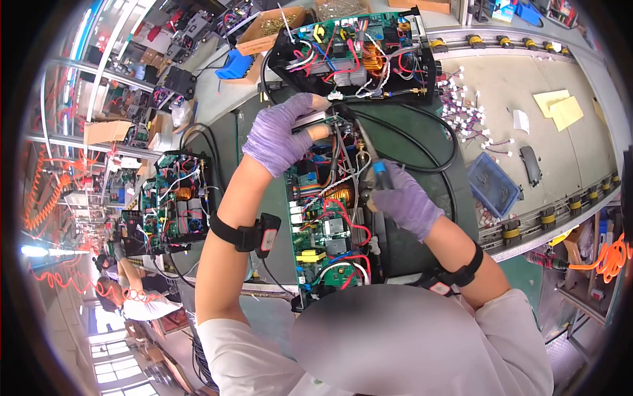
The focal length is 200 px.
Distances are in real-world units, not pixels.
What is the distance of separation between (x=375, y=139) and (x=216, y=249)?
0.379 metres

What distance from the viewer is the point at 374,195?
0.259m

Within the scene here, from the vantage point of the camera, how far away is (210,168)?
2.118ft

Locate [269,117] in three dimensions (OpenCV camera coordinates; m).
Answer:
(-0.067, -0.093, 0.213)

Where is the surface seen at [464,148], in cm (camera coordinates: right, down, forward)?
(36.2, -12.9, 43.8)

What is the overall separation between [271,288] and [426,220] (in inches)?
18.53

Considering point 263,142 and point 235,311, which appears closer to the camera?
point 263,142

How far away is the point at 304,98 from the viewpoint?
22.1cm

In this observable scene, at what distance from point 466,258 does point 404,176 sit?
0.495ft

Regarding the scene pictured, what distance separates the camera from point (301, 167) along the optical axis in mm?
319

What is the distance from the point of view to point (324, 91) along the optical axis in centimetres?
44.7

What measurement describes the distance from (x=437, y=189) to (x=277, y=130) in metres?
0.342

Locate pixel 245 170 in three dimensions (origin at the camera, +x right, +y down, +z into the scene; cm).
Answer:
(-10.8, -3.6, 24.7)

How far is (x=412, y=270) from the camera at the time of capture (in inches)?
15.48

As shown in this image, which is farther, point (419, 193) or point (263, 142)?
point (419, 193)

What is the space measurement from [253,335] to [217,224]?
0.565 ft

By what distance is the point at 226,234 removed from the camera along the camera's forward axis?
24.1 cm

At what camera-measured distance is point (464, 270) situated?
0.237 metres

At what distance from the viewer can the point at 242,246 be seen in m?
0.249

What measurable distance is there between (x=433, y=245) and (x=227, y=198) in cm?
29.4
